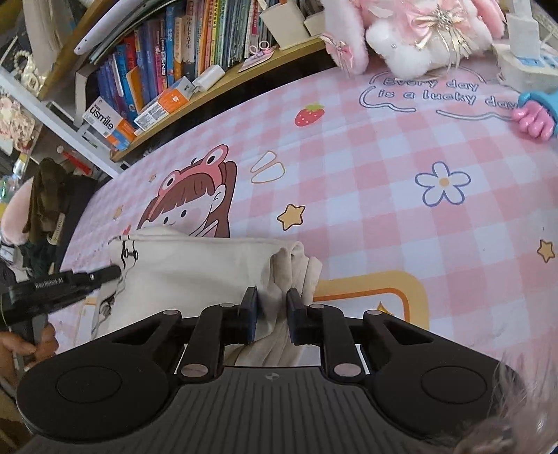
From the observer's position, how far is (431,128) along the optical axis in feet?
0.599

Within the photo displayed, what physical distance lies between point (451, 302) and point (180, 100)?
1.688ft

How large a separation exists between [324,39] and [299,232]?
248mm

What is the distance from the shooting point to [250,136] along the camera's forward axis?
1.049 ft

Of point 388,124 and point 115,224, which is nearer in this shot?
point 388,124

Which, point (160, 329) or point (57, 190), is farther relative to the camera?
point (57, 190)

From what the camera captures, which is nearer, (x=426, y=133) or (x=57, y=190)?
(x=426, y=133)

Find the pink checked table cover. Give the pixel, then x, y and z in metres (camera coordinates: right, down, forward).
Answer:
(383, 209), at (0.082, -0.016, 0.175)

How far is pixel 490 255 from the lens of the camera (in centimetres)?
11.7

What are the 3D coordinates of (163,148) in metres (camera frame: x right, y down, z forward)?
(-0.217, -0.170, 0.485)

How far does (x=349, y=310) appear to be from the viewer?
15.4 cm

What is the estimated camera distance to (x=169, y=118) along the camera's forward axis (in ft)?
1.516

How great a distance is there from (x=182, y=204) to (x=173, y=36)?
333 millimetres

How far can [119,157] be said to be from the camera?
1.886 ft

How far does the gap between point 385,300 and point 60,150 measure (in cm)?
86.3

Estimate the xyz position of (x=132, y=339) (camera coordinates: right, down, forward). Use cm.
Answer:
(-4.4, 3.4, 7.0)

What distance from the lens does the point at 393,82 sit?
235 mm

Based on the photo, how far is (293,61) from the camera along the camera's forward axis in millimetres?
369
